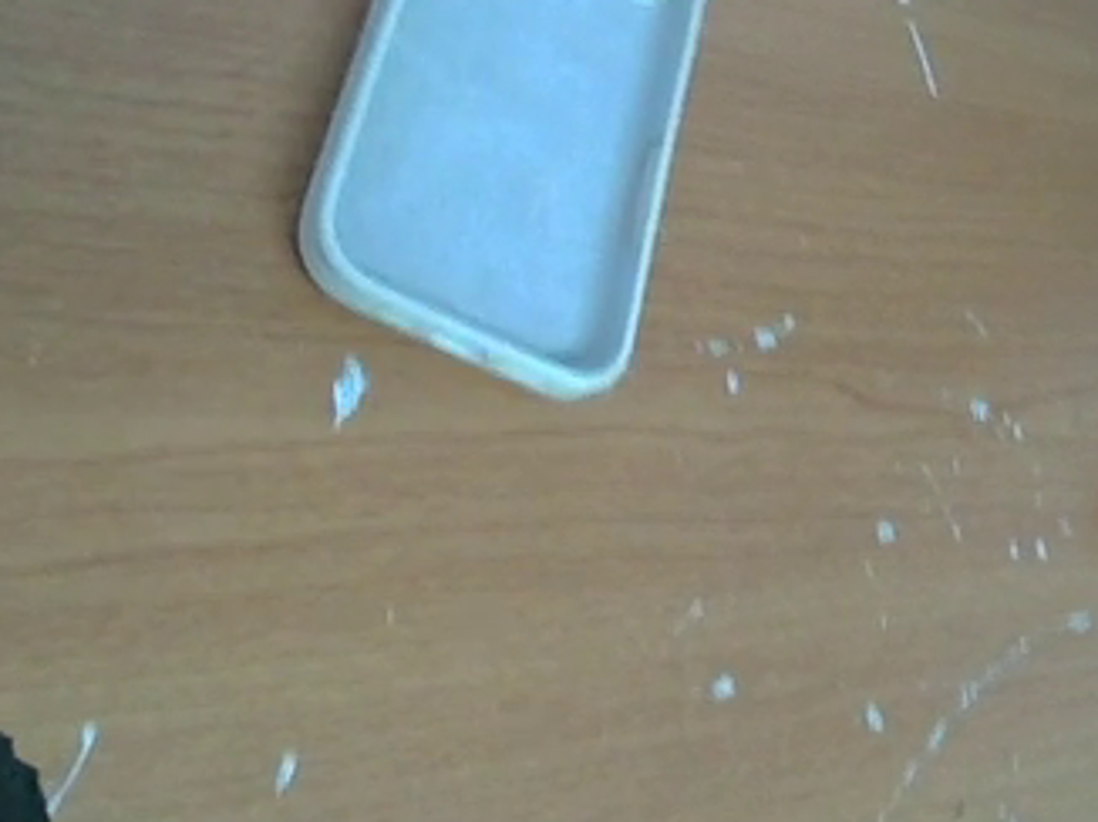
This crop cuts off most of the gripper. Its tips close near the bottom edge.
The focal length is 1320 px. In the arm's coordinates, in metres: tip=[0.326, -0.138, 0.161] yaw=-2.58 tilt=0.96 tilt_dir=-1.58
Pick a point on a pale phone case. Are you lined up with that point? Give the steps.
Pale phone case: pixel (483, 210)
Where the gripper would land if lowered vertically: (49, 791)
Gap right in the image ≈ 0.071 m
Gap up in the image ≈ 0.117 m
Image right, in the arm's axes = (cos(yaw), sin(yaw)) = (cos(-2.58), sin(-2.58)) = (-0.846, -0.533)
Image up, in the arm's axes = (-sin(yaw), cos(yaw)) = (0.533, -0.846)
Move = gap right × image right + gap up × image up = 0.071 × (-0.846, -0.533) + 0.117 × (0.533, -0.846) = (0.002, -0.137) m
New position = tip + move = (0.326, -0.138) + (0.002, -0.137) = (0.328, -0.275) m
Distance to move = √(0.002² + (-0.137)²) = 0.137 m
Lined up (within 0.02 m)? 0.137 ≥ 0.02, so no
